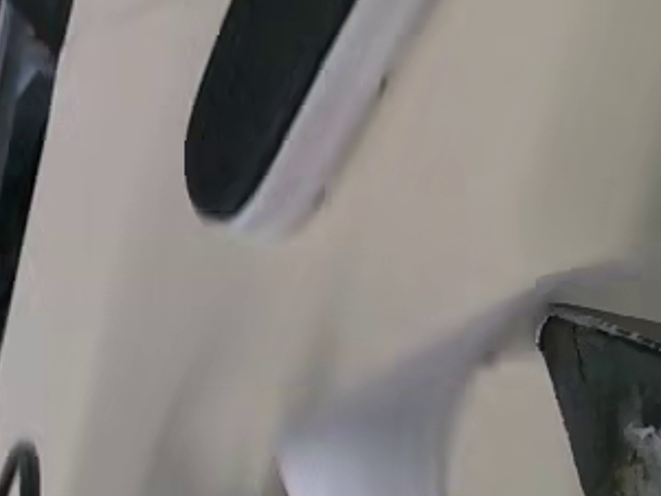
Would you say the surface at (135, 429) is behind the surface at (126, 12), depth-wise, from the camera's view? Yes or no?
No

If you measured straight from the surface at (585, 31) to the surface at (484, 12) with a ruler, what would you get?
Roughly 3.7 cm in a straight line.

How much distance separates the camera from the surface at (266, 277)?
I'd say 30.0 cm.

